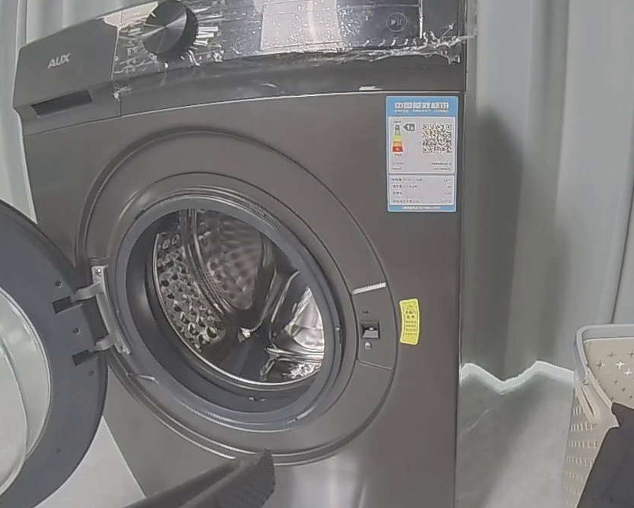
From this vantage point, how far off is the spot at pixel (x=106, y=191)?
about 51.5cm

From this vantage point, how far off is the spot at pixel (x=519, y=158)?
about 79.5cm

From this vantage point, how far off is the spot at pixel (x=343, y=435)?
about 51.4cm

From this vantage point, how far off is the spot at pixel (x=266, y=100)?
about 39.5cm

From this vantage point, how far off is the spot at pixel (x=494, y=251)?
about 90.3cm

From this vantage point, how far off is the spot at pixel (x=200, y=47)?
about 39.5cm

